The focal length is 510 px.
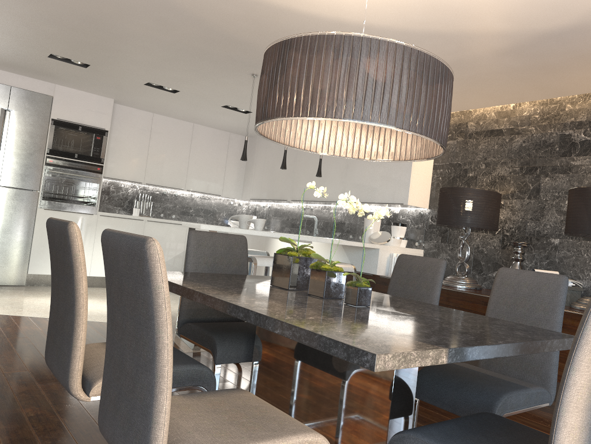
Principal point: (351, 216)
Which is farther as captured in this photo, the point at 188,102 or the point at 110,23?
the point at 188,102

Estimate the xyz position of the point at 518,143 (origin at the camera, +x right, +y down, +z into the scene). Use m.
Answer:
(1.65, -0.72, 5.01)

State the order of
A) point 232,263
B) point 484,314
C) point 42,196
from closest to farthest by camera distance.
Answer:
1. point 232,263
2. point 484,314
3. point 42,196

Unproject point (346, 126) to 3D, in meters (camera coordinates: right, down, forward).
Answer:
(-0.02, -0.33, 1.86)

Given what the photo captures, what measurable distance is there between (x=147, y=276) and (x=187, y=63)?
13.9 ft

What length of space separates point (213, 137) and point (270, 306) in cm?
672

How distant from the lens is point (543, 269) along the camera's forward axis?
184 inches

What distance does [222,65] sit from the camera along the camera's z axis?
188 inches

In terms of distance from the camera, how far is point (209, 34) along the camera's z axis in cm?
404

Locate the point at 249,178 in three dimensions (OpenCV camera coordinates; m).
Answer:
(-1.64, -0.62, 8.19)

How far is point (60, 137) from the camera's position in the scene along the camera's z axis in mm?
6344

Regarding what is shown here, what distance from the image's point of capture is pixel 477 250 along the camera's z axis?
523 cm

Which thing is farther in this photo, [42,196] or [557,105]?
[42,196]

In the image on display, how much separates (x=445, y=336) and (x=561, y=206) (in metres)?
3.54

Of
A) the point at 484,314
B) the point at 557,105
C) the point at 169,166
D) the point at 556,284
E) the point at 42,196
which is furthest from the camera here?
the point at 169,166

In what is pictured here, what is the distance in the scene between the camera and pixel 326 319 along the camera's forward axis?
154 cm

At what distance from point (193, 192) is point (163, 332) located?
723 cm

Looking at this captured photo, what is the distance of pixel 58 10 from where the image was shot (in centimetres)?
391

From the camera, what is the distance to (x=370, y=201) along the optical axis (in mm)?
6001

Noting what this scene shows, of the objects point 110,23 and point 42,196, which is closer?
point 110,23

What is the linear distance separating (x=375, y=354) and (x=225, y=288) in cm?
103

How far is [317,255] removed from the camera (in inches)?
82.3

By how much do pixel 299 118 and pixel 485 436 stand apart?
1.17m
